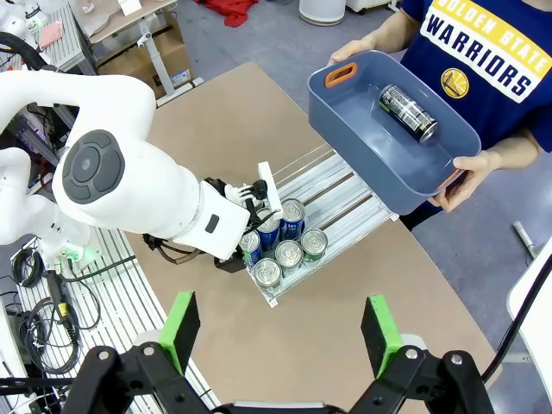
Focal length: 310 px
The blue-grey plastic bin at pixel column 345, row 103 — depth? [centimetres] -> 58.7 centimetres
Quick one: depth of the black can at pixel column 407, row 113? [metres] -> 0.509 metres
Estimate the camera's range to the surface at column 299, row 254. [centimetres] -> 56.7 centimetres
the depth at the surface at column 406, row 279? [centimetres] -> 68.1 centimetres
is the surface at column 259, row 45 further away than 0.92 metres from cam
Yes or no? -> yes
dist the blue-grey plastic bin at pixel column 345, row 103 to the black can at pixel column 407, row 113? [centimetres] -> 13.2 centimetres
